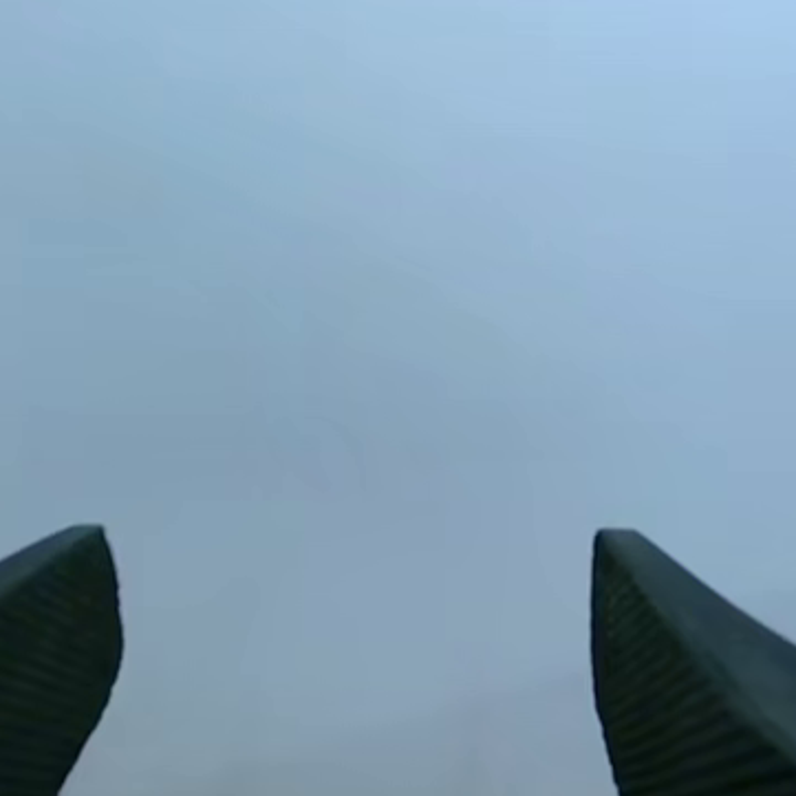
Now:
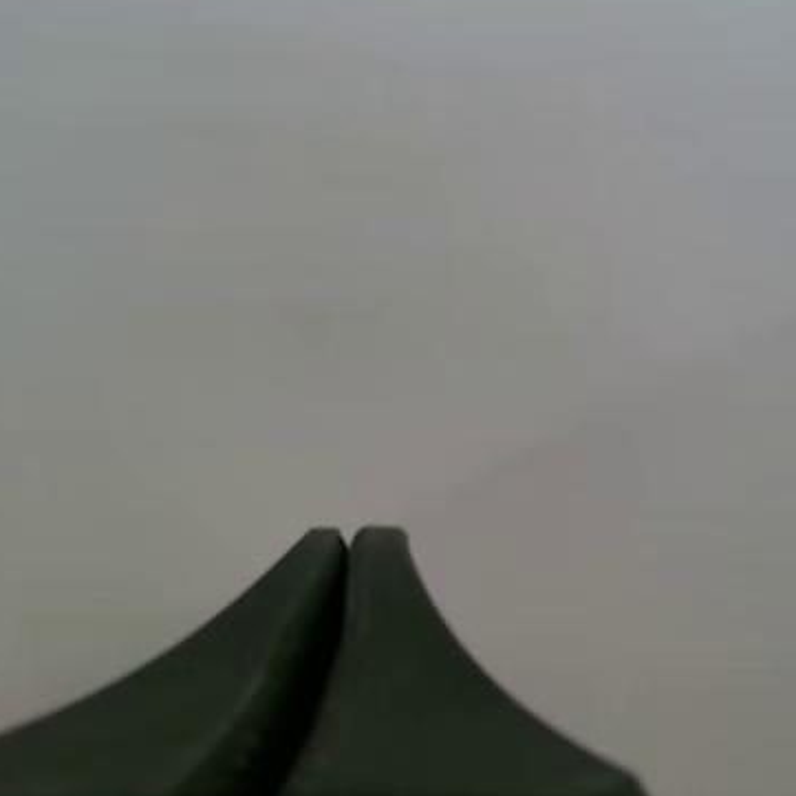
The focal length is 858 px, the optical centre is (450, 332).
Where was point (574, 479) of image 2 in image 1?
[502, 758]
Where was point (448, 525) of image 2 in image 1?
[356, 791]
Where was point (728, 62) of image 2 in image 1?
[718, 351]
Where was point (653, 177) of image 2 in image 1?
[627, 454]
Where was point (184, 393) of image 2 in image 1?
hidden
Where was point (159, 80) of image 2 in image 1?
[115, 276]
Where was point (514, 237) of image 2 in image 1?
[472, 494]
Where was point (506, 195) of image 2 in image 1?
[468, 449]
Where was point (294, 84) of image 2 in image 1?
[259, 303]
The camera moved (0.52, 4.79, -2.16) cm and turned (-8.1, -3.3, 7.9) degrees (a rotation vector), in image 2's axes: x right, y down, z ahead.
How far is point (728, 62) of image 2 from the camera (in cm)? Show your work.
In image 1: (718, 351)
Lens distortion: small
Without the rotation = (718, 351) rotated by (8.1, 3.3, -7.9) degrees = (768, 187)
Parallax in y = 187 - 62 = 125 px
Pixels from centre = 187 - 332 = -145 px
Depth = (focal length · move down - pixels from centre · move ahead) / parallax = (858 · 4.79 - (-145) · (-2.16)) / 125 = (4109.82 - 313.2) / 125 = 3796.62 / 125 = 30.4 cm
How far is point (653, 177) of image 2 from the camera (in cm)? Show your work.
In image 1: (627, 454)
Lens distortion: small
Without the rotation = (627, 454) rotated by (8.1, 3.3, -7.9) degrees = (684, 304)
Parallax in y = 304 - 177 = 127 px
Pixels from centre = 304 - 332 = -28 px
Depth = (focal length · move down - pixels from centre · move ahead) / parallax = (858 · 4.79 - (-28) · (-2.16)) / 127 = (4109.82 - 60.48) / 127 = 4049.34 / 127 = 31.9 cm
